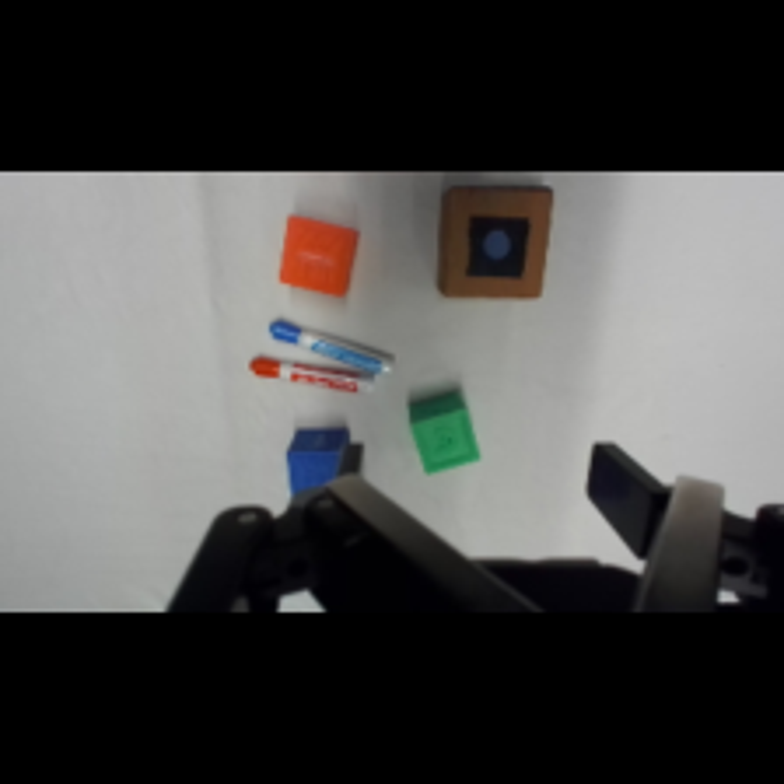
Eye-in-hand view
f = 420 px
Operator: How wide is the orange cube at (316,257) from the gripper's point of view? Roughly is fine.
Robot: 5 centimetres.
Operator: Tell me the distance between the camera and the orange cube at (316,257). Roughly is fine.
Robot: 35 centimetres.
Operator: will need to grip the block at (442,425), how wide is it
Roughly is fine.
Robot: 5 centimetres.
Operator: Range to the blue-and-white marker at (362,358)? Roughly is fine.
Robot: 42 centimetres.
